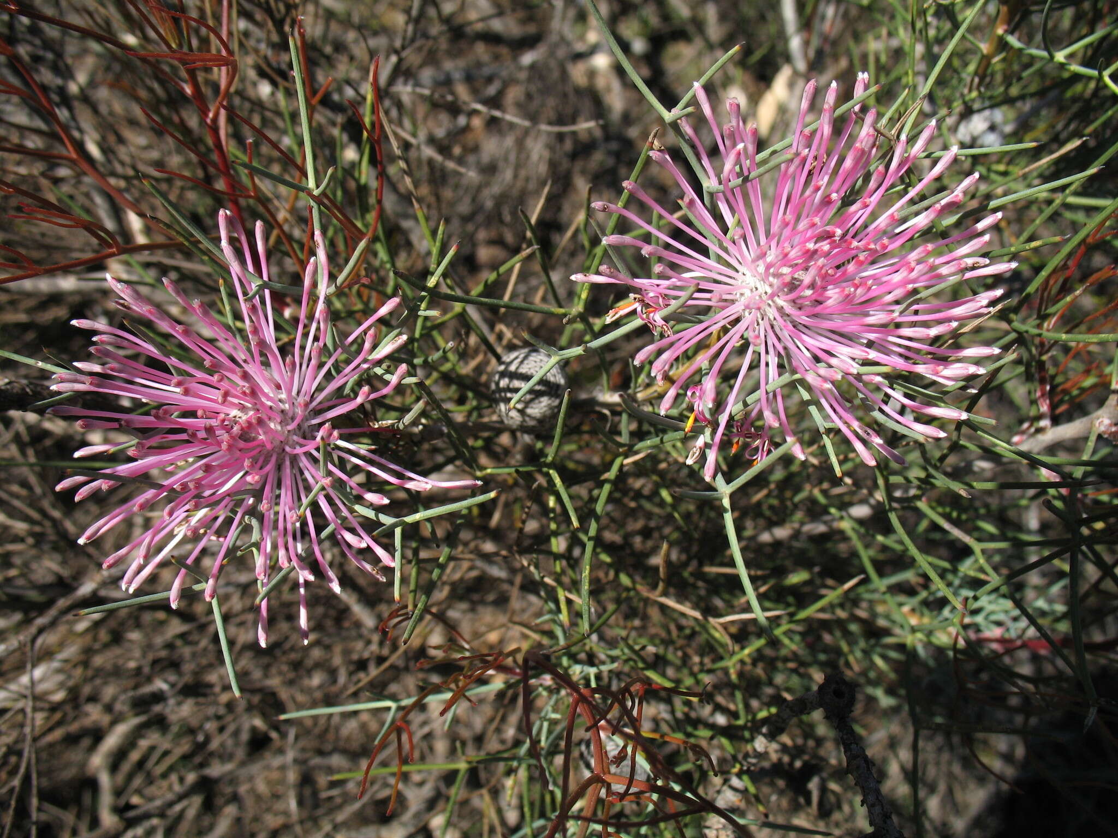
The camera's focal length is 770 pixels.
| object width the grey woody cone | 0.012 metres. |
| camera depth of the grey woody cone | 0.118 metres. |
